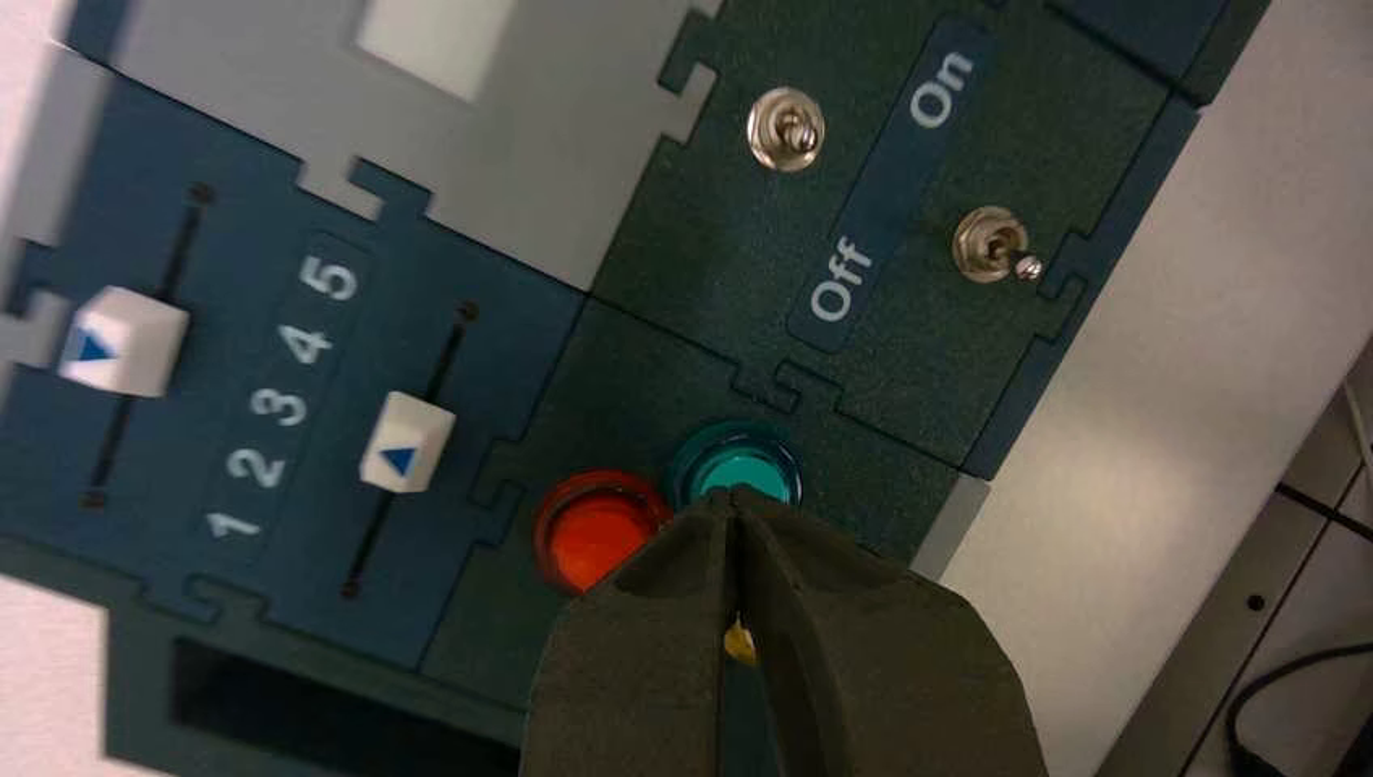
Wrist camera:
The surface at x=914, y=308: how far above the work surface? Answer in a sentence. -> It's 8.5 centimetres up.
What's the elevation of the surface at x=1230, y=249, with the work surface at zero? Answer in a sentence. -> Its height is 0.0 centimetres.
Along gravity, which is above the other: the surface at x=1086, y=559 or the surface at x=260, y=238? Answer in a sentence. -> The surface at x=260, y=238 is higher.
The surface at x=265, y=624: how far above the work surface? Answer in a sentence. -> Its height is 8.5 centimetres.
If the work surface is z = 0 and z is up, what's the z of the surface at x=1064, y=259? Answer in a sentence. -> Its height is 8.5 centimetres.
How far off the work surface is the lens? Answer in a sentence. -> The camera is at 24.0 centimetres.
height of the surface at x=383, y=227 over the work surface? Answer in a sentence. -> It's 8.4 centimetres up.
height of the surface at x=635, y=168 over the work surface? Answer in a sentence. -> It's 8.4 centimetres up.
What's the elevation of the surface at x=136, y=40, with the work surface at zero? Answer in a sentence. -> It's 8.4 centimetres up.
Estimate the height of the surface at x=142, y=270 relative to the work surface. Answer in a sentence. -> Its height is 8.4 centimetres.
